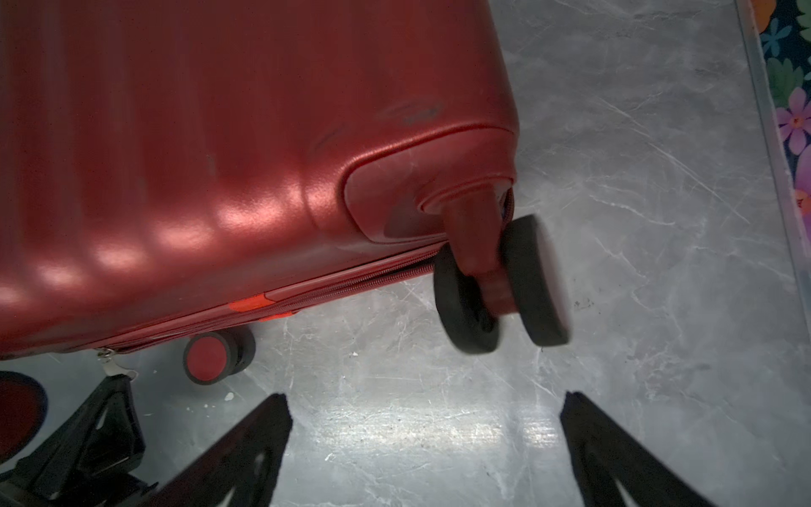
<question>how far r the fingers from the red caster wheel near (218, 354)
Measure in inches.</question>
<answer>12.7</answer>
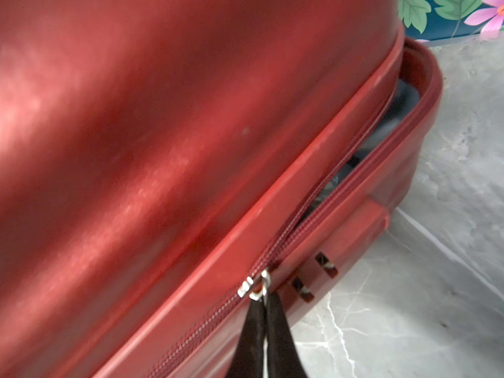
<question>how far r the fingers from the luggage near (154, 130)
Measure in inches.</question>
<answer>3.1</answer>
